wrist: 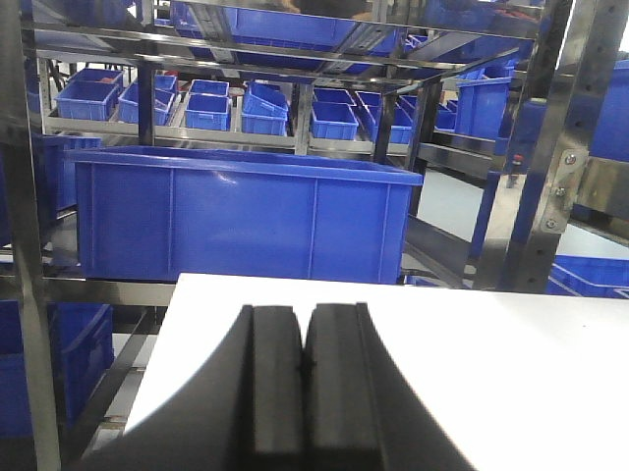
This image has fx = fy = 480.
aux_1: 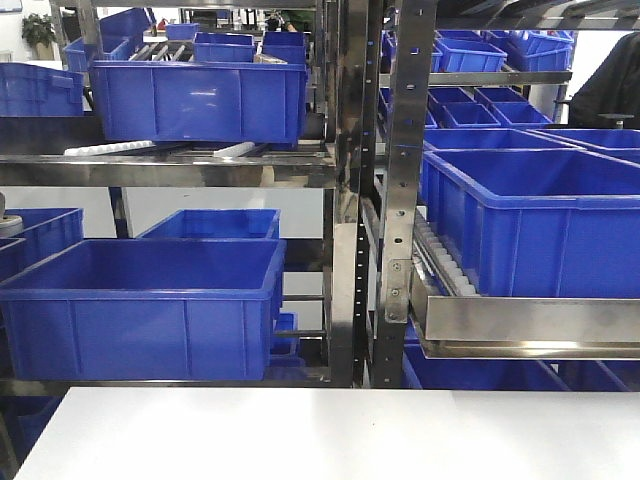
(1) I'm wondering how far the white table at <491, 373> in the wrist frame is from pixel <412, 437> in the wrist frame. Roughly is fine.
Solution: 0.43 m.
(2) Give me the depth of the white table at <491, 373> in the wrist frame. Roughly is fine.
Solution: 0.46 m.
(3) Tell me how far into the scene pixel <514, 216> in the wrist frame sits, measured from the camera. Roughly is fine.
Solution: 0.69 m.
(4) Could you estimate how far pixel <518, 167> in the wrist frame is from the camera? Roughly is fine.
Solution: 0.66 m.
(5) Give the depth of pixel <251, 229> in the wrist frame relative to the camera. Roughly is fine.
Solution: 0.65 m.
